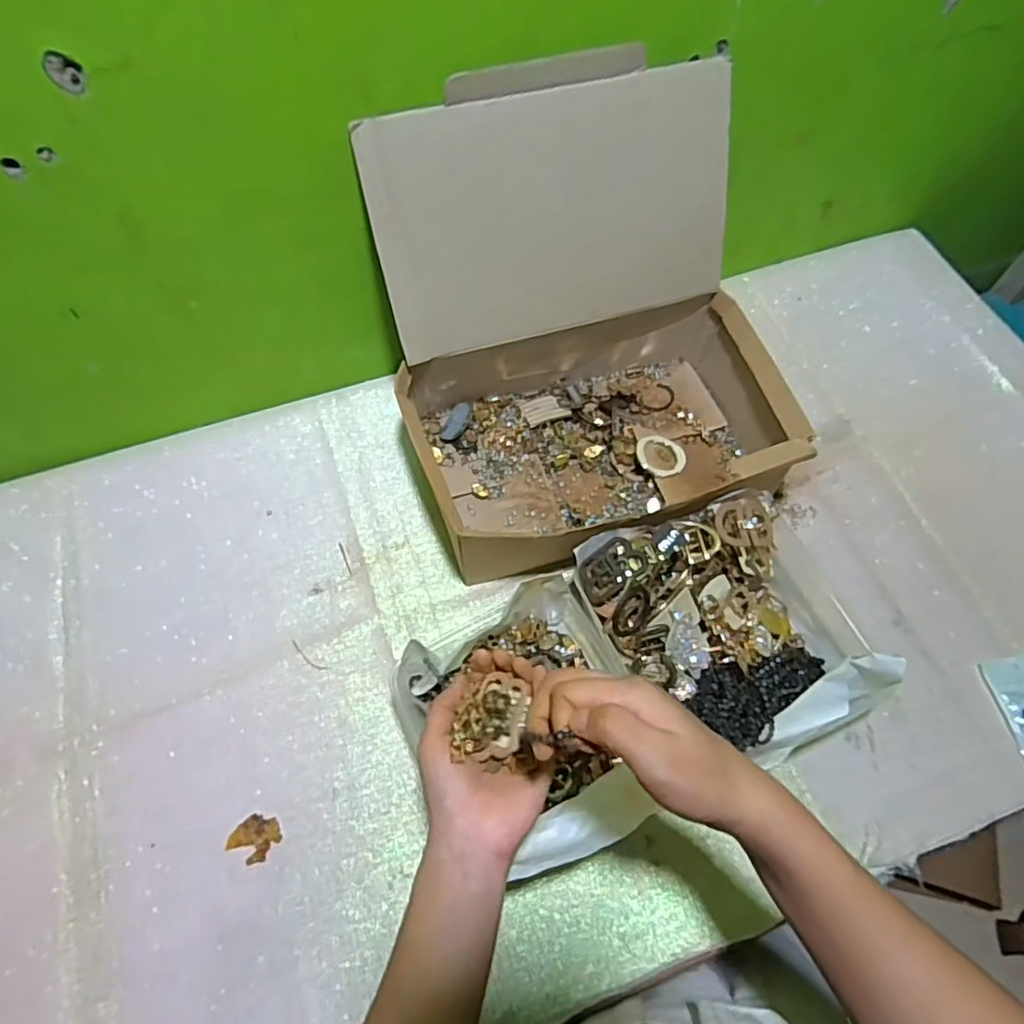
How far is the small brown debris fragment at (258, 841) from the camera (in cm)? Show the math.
Endpoints: (278, 821), (245, 862)
Real size: about 4.2 cm
Size in the image = sqrt((278 - 245)^2 + (862 - 821)^2) = 53 px
Focal length: about 630 px
Depth = focal length * real size / size in the image = 630 * 4.2 / 53 = 49.9 cm
